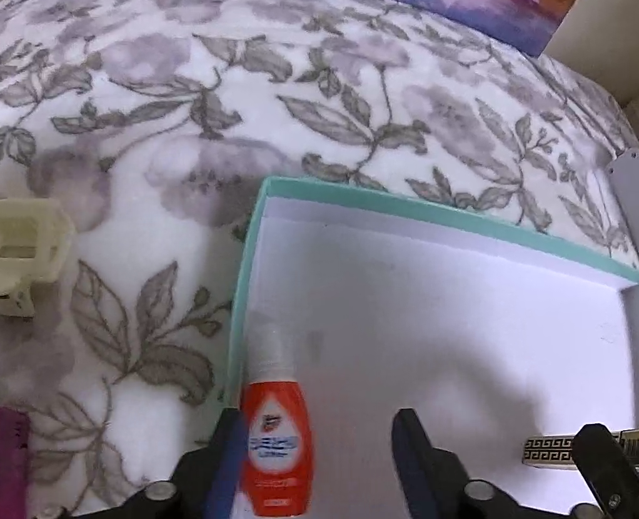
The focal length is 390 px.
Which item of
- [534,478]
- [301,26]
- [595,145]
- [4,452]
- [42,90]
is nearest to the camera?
[4,452]

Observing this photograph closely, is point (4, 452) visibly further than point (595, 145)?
No

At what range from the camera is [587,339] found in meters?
0.206

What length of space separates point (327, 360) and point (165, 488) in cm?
10.1

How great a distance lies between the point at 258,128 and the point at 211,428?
157 mm

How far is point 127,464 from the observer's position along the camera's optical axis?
127mm

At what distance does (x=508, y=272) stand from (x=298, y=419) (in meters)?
0.149

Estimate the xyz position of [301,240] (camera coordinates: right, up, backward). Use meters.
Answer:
(-0.008, 0.009, -0.182)

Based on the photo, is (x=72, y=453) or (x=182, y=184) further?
(x=182, y=184)

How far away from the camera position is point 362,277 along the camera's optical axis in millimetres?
182

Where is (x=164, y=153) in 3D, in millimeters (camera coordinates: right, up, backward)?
(-81, 58, -187)

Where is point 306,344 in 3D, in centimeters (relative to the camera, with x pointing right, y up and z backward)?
(-0.6, -3.6, -16.3)

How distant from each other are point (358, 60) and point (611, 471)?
0.279 metres

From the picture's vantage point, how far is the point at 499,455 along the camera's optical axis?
0.162m

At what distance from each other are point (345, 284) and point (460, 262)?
69mm

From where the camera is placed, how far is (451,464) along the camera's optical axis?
0.263 feet

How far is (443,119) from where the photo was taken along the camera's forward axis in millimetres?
248

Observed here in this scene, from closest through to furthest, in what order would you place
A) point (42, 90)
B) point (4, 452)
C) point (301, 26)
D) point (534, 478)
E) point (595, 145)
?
point (4, 452)
point (534, 478)
point (42, 90)
point (301, 26)
point (595, 145)

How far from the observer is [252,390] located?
0.136 metres

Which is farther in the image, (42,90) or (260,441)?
(42,90)

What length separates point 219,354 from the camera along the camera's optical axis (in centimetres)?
15.5

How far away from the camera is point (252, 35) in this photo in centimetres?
24.2

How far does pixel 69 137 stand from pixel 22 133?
0.127 feet
